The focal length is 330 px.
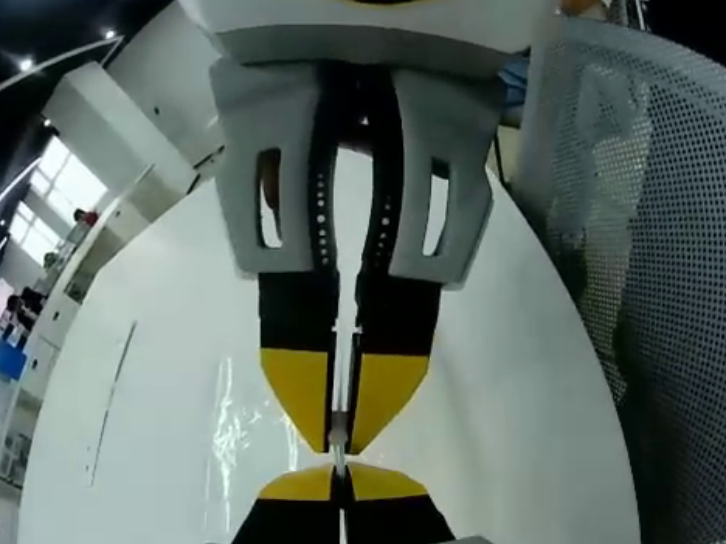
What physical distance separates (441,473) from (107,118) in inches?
183.15

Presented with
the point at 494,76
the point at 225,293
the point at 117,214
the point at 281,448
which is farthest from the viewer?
the point at 117,214

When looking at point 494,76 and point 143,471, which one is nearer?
point 494,76

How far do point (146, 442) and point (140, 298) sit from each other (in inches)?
13.64

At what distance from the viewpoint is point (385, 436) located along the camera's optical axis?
189 millimetres

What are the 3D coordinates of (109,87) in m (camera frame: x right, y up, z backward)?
(-3.206, 2.611, -2.838)

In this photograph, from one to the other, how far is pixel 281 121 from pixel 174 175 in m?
4.591

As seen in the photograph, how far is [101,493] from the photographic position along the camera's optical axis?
24.8 cm

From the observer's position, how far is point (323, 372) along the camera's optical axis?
0.332 ft

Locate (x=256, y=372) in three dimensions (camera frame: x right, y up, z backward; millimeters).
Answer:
(-95, -89, -272)

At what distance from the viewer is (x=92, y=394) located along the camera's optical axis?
1.339ft

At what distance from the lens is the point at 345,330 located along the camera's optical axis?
10.25 inches

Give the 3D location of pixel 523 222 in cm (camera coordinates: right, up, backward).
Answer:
(13.3, 4.4, -24.9)

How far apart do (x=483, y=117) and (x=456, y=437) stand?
0.547ft

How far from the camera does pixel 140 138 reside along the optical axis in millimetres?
3294

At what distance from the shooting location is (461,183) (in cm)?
8.7

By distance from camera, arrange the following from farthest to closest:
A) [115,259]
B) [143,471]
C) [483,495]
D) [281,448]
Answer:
[115,259] > [143,471] > [281,448] > [483,495]

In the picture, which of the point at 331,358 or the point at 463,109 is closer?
the point at 463,109

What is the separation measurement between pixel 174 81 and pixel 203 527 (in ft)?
16.849

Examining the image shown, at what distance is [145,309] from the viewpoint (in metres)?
0.484

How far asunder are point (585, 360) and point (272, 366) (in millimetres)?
178

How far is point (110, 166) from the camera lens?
3.262 m

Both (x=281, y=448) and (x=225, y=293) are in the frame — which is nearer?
(x=281, y=448)
